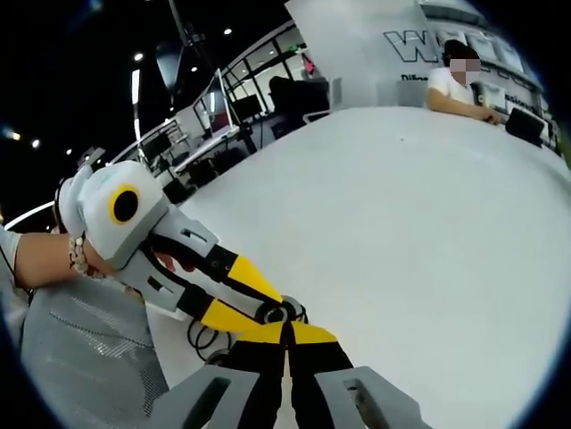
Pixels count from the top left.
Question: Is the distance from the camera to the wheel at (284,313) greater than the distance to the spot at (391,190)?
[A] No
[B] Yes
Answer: A

